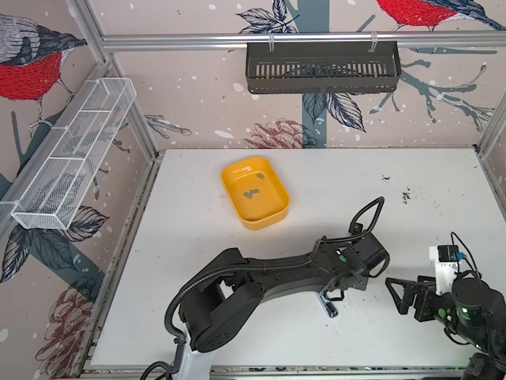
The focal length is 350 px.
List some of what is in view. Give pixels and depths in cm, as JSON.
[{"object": "black hanging wire basket", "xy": [288, 67], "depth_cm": 108.0}, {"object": "aluminium top crossbar", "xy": [105, 37], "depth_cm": 93.8}, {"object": "yellow plastic tray", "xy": [260, 199], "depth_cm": 110.2}, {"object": "white wire mesh basket", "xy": [74, 146], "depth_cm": 81.3}]
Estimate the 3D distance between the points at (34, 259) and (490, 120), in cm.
135.2
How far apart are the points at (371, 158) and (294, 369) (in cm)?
72.3
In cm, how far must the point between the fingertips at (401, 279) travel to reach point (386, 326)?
18.0
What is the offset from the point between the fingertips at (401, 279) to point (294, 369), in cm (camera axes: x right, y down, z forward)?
-23.2, 22.9, 6.8
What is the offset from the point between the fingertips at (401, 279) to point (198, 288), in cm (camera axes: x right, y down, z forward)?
-36.8, -5.5, -23.5
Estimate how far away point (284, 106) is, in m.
1.144
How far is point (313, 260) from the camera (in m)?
0.598
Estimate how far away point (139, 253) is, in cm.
98.5
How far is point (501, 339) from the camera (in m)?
0.531
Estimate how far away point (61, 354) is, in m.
0.811
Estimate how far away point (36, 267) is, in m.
0.746
